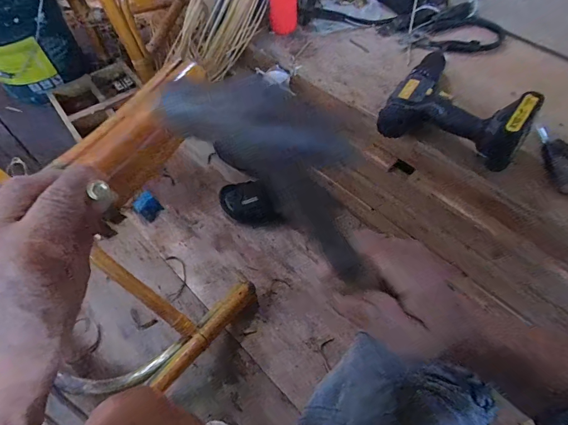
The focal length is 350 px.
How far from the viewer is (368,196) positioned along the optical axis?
0.732 metres

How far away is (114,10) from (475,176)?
2.674 feet

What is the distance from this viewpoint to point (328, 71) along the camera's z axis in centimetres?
66.5

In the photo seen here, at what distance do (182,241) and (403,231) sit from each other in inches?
19.97

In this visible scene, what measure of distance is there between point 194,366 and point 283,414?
19.7 centimetres

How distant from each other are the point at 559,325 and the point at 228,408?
610 millimetres

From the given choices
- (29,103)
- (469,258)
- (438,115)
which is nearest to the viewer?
(438,115)

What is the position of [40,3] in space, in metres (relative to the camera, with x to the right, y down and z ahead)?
(-0.637, -0.548, 0.906)

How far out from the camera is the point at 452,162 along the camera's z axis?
0.572 metres

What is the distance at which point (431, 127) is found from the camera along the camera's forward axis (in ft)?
1.883

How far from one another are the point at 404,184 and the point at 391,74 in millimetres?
235

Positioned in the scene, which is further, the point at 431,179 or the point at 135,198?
the point at 135,198

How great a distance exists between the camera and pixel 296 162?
0.812 m

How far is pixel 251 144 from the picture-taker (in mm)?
851

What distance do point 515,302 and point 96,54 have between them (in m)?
1.361

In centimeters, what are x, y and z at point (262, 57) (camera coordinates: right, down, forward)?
(-4.4, -31.6, 70.4)

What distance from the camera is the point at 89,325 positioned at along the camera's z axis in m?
0.728

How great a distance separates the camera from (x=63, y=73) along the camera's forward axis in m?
1.059

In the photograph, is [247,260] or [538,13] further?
[247,260]

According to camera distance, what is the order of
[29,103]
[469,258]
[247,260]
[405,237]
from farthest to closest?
1. [29,103]
2. [247,260]
3. [405,237]
4. [469,258]

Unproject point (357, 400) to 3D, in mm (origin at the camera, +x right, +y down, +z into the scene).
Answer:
(82, 211, 388)

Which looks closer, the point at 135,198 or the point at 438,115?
the point at 438,115

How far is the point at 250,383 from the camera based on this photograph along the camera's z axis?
2.230 ft
